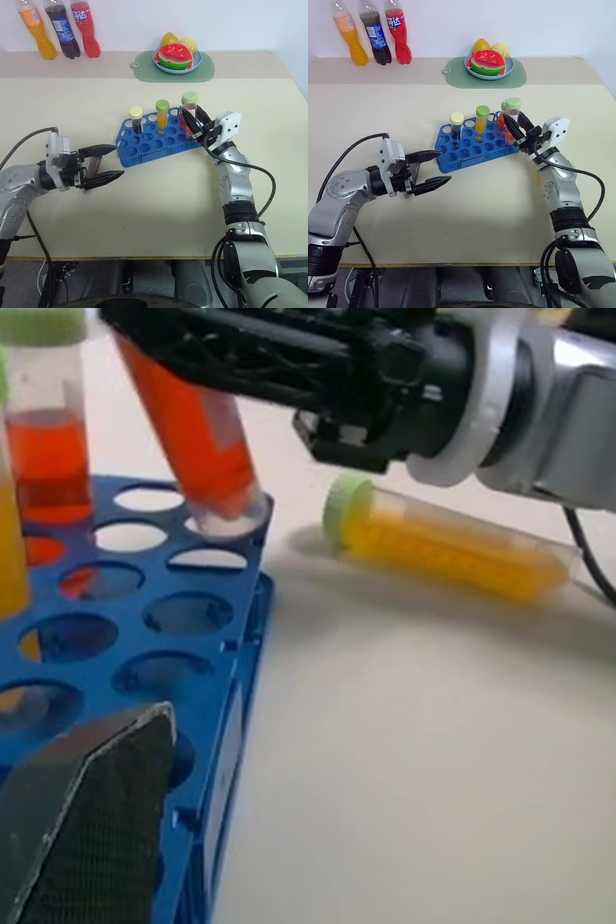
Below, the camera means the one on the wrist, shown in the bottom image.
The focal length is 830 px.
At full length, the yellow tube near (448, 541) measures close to 4 inches.
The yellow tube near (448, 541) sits 15 inches from the camera.
